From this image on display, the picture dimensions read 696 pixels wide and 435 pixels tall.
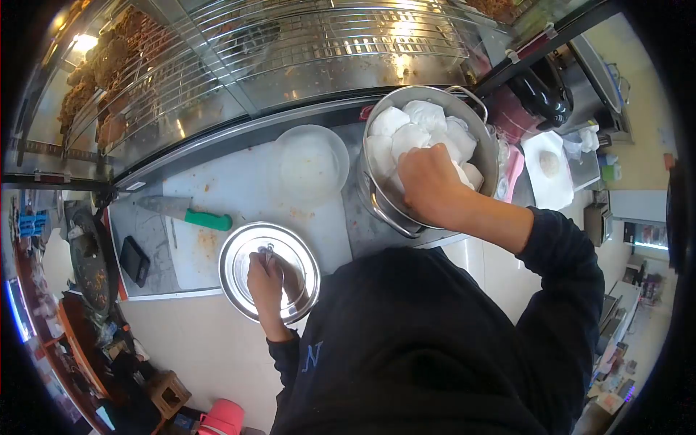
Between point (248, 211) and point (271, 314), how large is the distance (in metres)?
0.214

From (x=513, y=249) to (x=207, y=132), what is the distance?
0.471 m

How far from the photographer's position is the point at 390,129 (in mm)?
320

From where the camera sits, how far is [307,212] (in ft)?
1.449

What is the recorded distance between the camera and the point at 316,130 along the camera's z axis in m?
0.405

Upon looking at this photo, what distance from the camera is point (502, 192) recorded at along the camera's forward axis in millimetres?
396

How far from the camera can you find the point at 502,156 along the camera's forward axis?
15.74 inches

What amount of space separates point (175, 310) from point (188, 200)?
1.366 metres

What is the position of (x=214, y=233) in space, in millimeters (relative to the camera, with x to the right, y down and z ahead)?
(-286, 38, 437)

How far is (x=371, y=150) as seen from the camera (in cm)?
31.5

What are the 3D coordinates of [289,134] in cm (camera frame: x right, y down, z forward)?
(-10.1, -15.4, 39.8)

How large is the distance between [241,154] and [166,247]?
0.320 m

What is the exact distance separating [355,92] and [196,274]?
51.0 centimetres

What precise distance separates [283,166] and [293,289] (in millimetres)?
256

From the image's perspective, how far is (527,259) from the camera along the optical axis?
0.620 feet

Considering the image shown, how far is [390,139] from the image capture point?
32.2 centimetres

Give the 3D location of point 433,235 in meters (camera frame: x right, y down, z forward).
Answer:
(0.199, 0.042, 0.464)

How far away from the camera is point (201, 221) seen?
412mm
